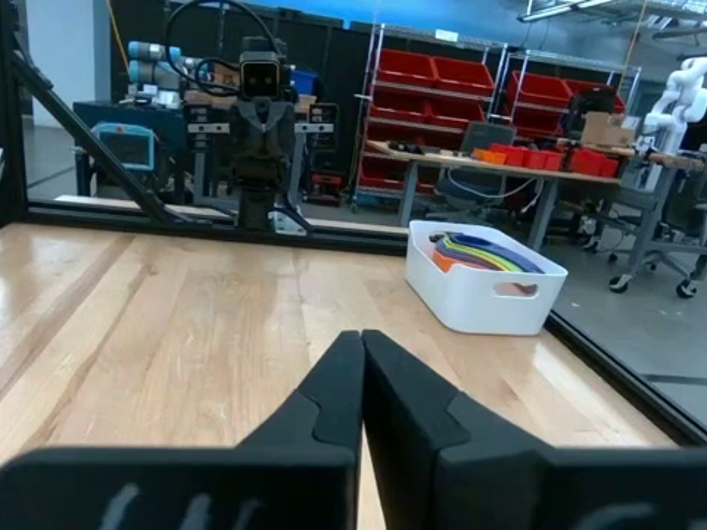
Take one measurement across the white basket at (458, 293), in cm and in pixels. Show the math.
True span ≈ 18.7 cm
Opposite edges: (406, 272), (560, 288)
Span in the image = √((560 - 406)² + (288 - 272)²) = 155 px
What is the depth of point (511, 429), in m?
0.063
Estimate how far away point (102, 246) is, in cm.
64.1
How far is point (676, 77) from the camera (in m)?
2.843
